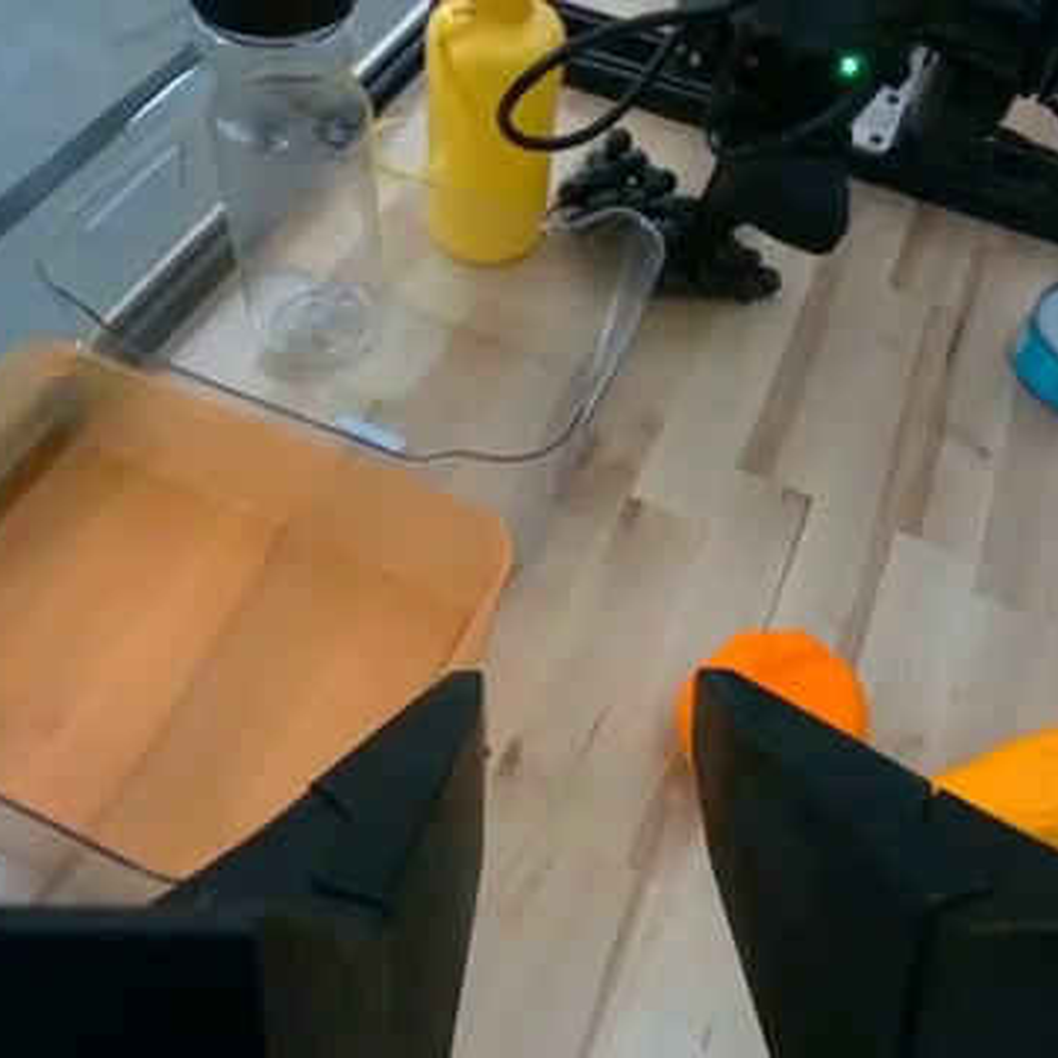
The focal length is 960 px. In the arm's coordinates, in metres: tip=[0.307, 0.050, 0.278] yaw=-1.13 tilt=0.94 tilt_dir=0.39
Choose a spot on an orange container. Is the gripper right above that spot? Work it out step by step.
Orange container: pixel (119, 618)
Spot straight below the gripper: (493, 1027)
Error right in the image ≈ -0.173 m
Error up in the image ≈ 0.167 m
Image right, in the arm's axes = (cos(yaw), sin(yaw)) = (cos(-1.13), sin(-1.13)) = (0.427, -0.904)
Image up, in the arm's axes = (-sin(yaw), cos(yaw)) = (0.904, 0.427)
Move = error right × image right + error up × image up = -0.173 × (0.427, -0.904) + 0.167 × (0.904, 0.427) = (0.077, 0.228) m
New position = tip + move = (0.307, 0.050) + (0.077, 0.228) = (0.384, 0.278) m
Length of the move = √(0.077² + 0.228²) = 0.241 m
Lined up (within 0.02 m)? 0.241 ≥ 0.02, so no
